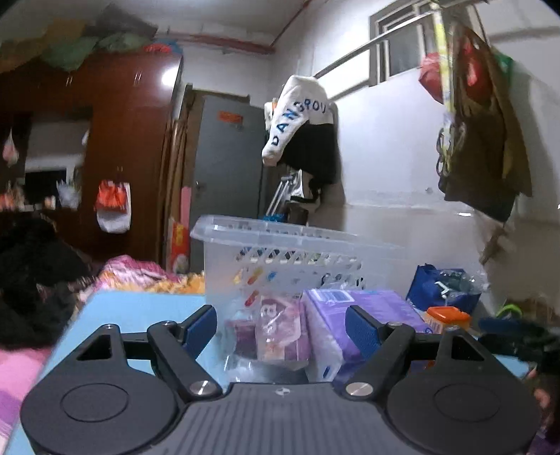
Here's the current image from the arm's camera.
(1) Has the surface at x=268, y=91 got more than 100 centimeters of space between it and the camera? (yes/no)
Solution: Yes.
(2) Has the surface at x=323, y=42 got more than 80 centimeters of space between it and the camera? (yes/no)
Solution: Yes.
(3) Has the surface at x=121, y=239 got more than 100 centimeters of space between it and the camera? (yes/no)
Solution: Yes.
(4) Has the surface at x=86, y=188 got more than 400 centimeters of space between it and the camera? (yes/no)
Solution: No.
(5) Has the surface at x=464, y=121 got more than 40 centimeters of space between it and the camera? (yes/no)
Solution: Yes.
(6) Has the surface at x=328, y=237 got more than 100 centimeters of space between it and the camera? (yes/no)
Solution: No.
